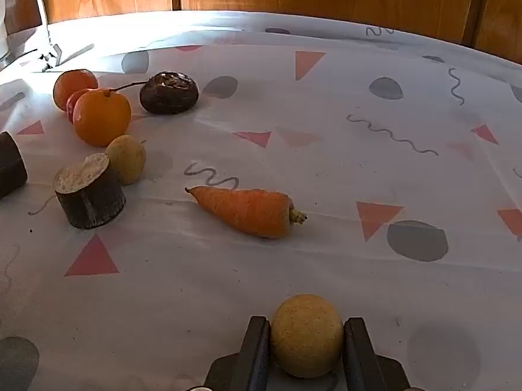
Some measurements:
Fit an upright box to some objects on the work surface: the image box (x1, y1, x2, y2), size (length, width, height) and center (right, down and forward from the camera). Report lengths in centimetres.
1. orange carrot: [185, 186, 306, 239], [6.0, 1.5, 1.5], [-1.0, 0.6, 16.3] cm

